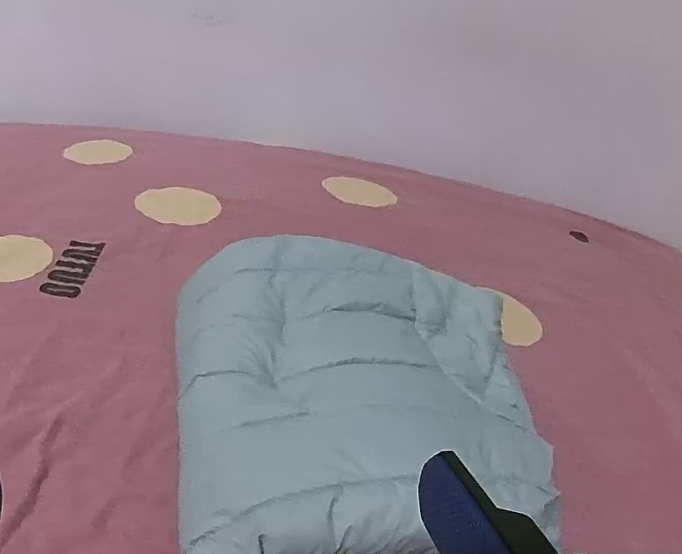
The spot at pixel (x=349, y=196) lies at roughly 75.8 centimeters from the camera.
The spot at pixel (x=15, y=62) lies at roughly 80.3 centimeters from the camera.
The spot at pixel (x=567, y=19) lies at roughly 77.8 centimeters from the camera.
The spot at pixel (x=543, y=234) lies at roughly 79.8 centimeters from the camera.
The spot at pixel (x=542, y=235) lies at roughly 79.1 centimeters from the camera.
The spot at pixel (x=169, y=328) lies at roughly 43.9 centimeters from the camera.
